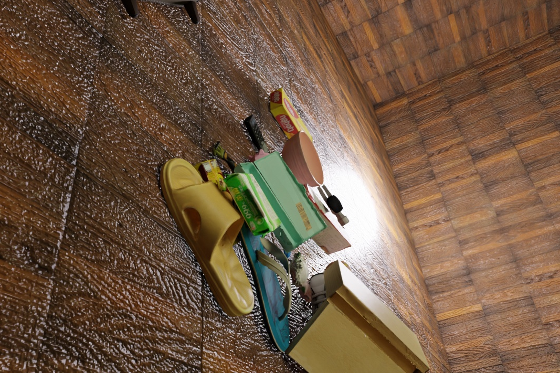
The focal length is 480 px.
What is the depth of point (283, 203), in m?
0.89
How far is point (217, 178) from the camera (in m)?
0.81
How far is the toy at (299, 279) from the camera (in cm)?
101.7
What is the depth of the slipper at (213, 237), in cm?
73.6
